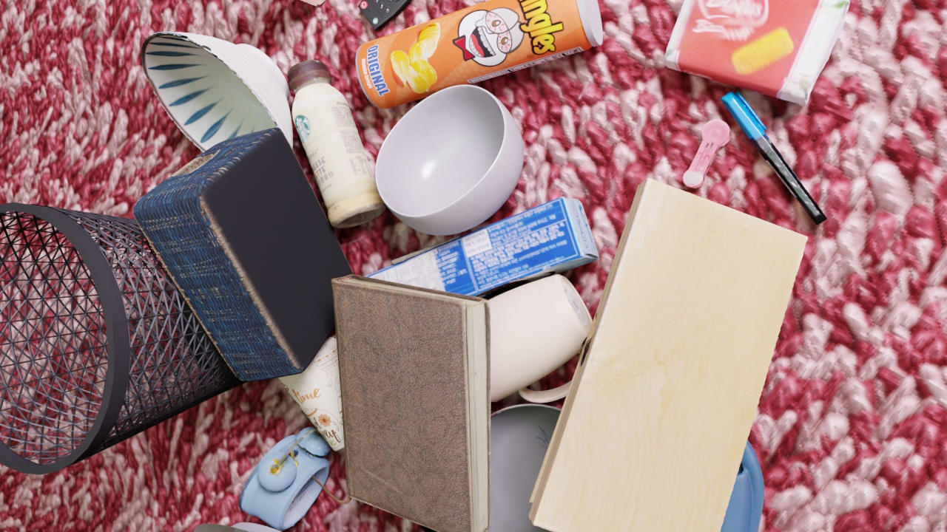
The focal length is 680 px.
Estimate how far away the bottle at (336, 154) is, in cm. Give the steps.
Edges: (302, 62), (362, 224)
Actual size across the view ~ 17.0 cm
Apparent size = sqrt((362 - 302)**2 + (224 - 62)**2) = 173 px
Depth = focal length * actual size / apparent size = 680 * 17.0 / 173 = 66.8 cm
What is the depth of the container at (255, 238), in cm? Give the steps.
Edges: (191, 160), (313, 360)
Actual size across the view ~ 21.1 cm
Apparent size = sqrt((313 - 191)**2 + (360 - 160)**2) = 234 px
Depth = focal length * actual size / apparent size = 680 * 21.1 / 234 = 61.3 cm
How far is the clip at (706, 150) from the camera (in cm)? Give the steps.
Edges: (721, 120), (693, 188)
Actual size across the view ~ 6.0 cm
Apparent size = sqrt((721 - 693)**2 + (188 - 120)**2) = 74 px
Depth = focal length * actual size / apparent size = 680 * 6.0 / 74 = 55.1 cm
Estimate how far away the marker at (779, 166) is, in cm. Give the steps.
Edges: (728, 93), (822, 221)
Actual size across the view ~ 12.3 cm
Apparent size = sqrt((822 - 728)**2 + (221 - 93)**2) = 159 px
Depth = focal length * actual size / apparent size = 680 * 12.3 / 159 = 52.6 cm
